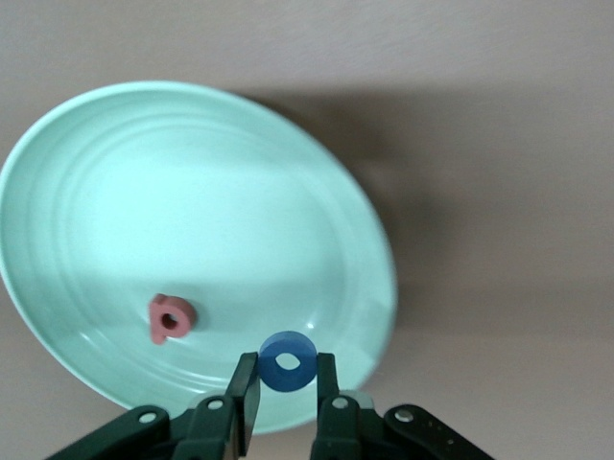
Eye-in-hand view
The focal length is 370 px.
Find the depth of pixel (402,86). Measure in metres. I'd say 0.16 metres.
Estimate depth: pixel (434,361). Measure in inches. I'd say 9 inches.
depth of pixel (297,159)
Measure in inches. Somewhere near 6 inches.
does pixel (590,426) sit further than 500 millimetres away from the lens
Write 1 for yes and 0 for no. 0
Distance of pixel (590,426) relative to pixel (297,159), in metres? That's roughly 0.24 metres.
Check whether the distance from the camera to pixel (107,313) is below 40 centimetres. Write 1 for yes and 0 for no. 1
